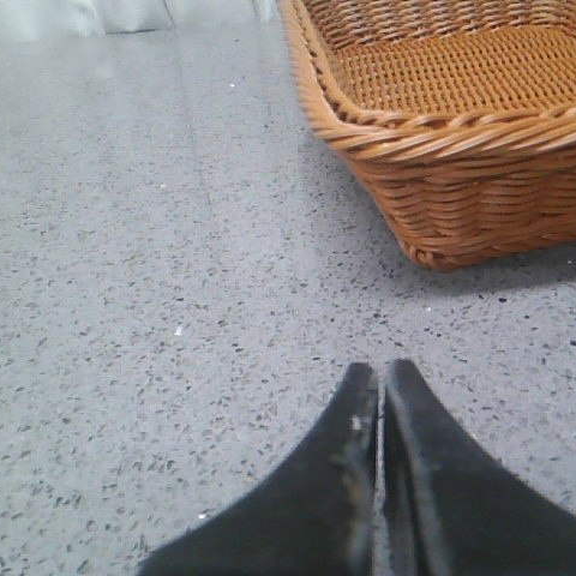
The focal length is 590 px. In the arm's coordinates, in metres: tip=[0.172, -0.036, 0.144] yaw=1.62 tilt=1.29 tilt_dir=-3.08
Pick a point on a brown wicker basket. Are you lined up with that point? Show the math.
Brown wicker basket: pixel (519, 157)
Where the gripper would land, going straight down: (377, 540)
Offset right in the picture ≈ 0.043 m
Offset up in the picture ≈ 0.083 m
Picture right, in the arm's axes = (cos(yaw), sin(yaw)) = (cos(1.62), sin(1.62)) = (-0.049, 0.999)
Picture up, in the arm's axes = (-sin(yaw), cos(yaw)) = (-0.999, -0.049)
Move = offset right × picture right + offset up × picture up = 0.043 × (-0.049, 0.999) + 0.083 × (-0.999, -0.049) = (-0.085, 0.039) m
New position = tip + move = (0.172, -0.036) + (-0.085, 0.039) = (0.087, 0.003) m
Length of the move = √((-0.085)² + 0.039²) = 0.094 m
Lined up (within 0.02 m)? 0.094 ≥ 0.02, so no
